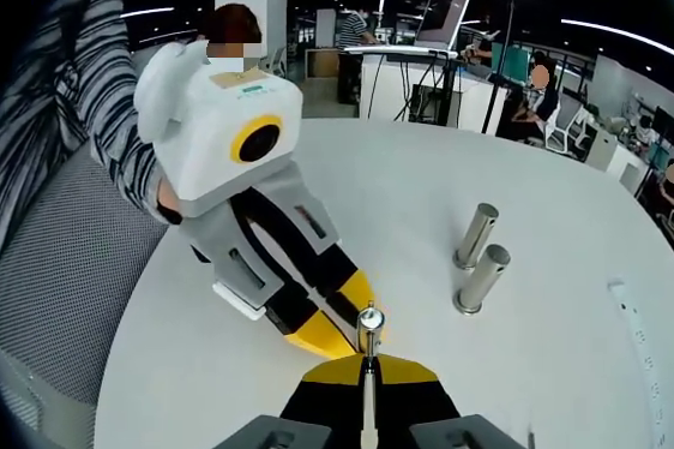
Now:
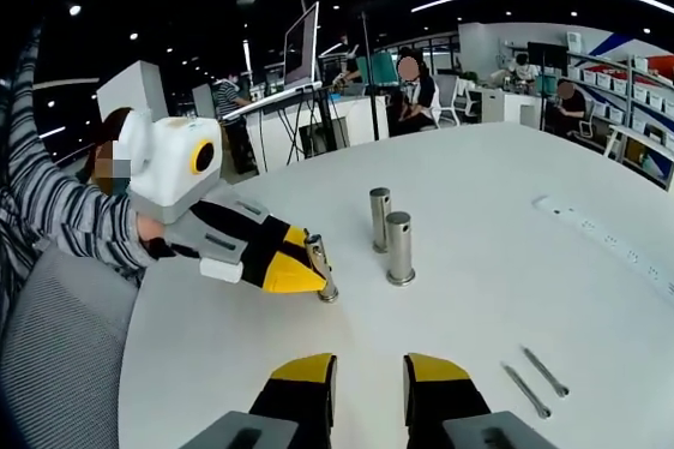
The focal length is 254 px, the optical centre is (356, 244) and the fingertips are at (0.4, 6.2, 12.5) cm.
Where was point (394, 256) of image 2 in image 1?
[473, 283]
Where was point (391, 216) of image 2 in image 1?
[493, 249]
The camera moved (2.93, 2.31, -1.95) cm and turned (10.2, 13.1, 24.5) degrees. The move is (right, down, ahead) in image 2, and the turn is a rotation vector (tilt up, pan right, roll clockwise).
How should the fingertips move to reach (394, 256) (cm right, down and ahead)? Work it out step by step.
Same point in image 1: (473, 283)
Lens distortion: too large to triangulate
Depth ≈ 21.0 cm
Right of the camera = (x - centre x) · depth / focal length = (394 - 356) · 21.0 / 254 = 3.1 cm
Down from the camera = (y - centre y) · depth / focal length = (256 - 244) · 21.0 / 254 = 1.0 cm
From the fingertips = (right, down, depth) - fingertips = (3.1, 1.0, 21.0) - (0.4, 6.2, 12.5) = (2.7, -5.2, 8.5) cm
Is that point where the fingertips would close? no
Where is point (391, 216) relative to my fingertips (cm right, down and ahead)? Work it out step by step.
Same point in image 1: (493, 249)
Lens distortion: too large to triangulate
Depth ≈ 19.8 cm
Right of the camera = (x - centre x) · depth / focal length = (391 - 356) · 19.8 / 254 = 2.7 cm
Down from the camera = (y - centre y) · depth / focal length = (216 - 244) · 19.8 / 254 = -2.2 cm
From the fingertips = (right, down, depth) - fingertips = (2.7, -2.2, 19.8) - (0.4, 6.2, 12.5) = (2.3, -8.4, 7.3) cm
Is that point where the fingertips would close? no
